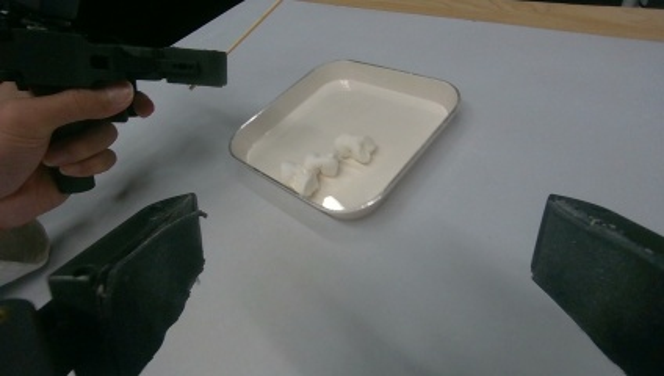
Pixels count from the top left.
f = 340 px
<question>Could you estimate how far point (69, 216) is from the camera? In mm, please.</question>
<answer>About 303 mm.</answer>
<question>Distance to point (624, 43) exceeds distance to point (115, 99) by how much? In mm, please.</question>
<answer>Point (624, 43) is farther by 65 mm.</answer>
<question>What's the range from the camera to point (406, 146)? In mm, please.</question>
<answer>It's about 258 mm away.</answer>
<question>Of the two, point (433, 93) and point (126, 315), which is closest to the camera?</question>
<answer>Point (126, 315) is the nearer one.</answer>
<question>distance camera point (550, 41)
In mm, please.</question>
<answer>Point (550, 41) sits about 307 mm away.</answer>
